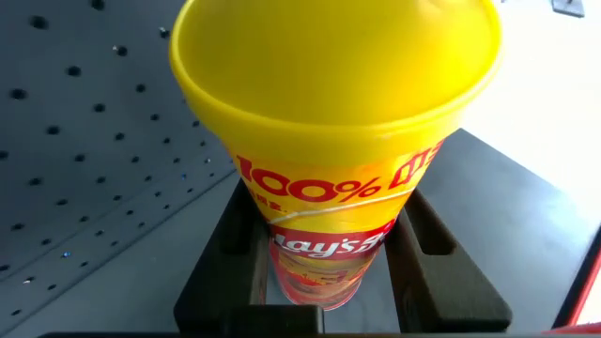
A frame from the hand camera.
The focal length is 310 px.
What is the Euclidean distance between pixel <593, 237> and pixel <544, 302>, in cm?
9.3
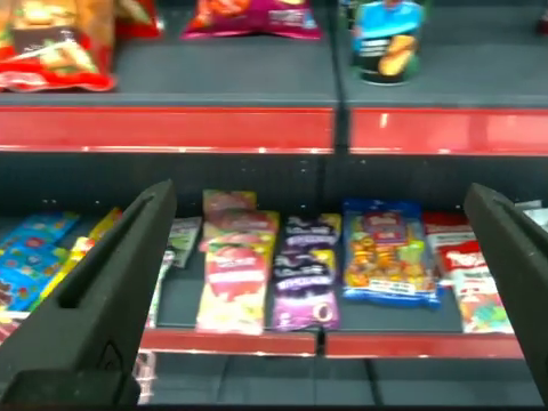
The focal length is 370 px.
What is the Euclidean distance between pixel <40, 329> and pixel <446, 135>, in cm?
32.4
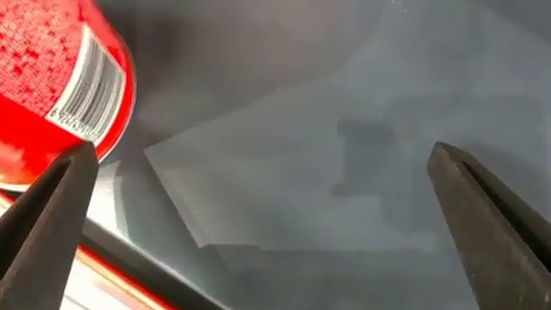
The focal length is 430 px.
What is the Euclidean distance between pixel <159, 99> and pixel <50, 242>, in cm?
7.0
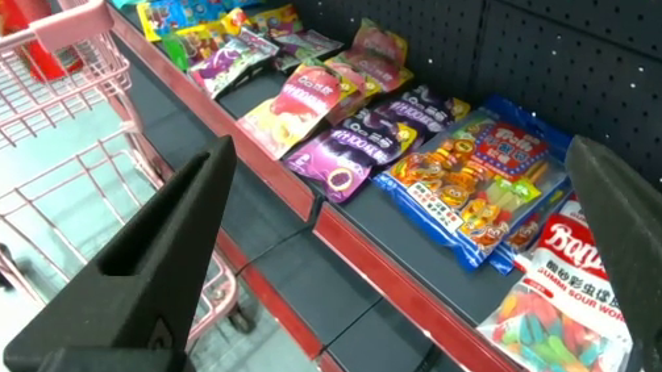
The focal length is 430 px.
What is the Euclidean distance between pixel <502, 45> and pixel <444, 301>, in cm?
35.0
